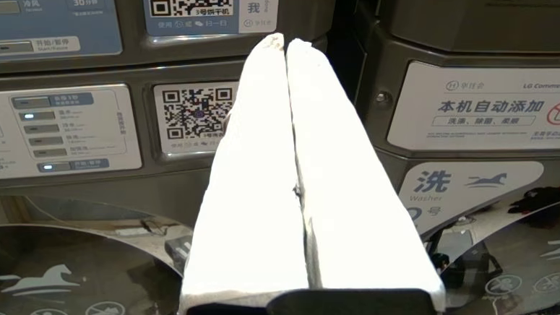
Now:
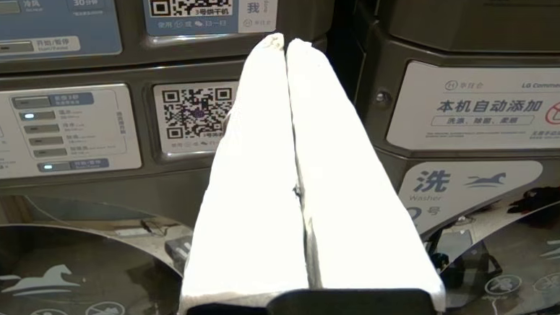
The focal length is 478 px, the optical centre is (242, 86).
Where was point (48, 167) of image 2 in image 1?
[47, 167]
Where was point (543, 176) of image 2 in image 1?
[543, 176]
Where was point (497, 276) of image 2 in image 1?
[497, 276]
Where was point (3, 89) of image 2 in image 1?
[3, 90]
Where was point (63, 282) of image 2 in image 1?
[63, 281]
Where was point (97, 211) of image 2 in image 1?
[97, 211]
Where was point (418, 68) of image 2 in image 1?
[419, 68]
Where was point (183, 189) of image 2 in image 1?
[183, 189]
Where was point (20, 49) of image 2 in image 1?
[20, 49]
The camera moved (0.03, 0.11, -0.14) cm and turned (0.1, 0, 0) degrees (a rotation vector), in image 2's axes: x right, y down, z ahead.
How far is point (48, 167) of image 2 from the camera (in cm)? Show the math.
In image 1: (47, 167)
Lens distortion: small
Corrected for the turn = (47, 167) rotated by (-0.1, 0, 0) degrees = (47, 168)
Parallax in x = 47 - 48 = -1 px, too small to triangulate
Estimated depth: about 43.8 cm
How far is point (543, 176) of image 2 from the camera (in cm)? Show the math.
In image 1: (543, 176)
Lens distortion: small
Corrected for the turn = (543, 176) rotated by (-0.1, 0, 0) degrees = (543, 177)
Parallax in y = 177 - 176 = 1 px, too small to triangulate
Estimated depth: about 51.4 cm
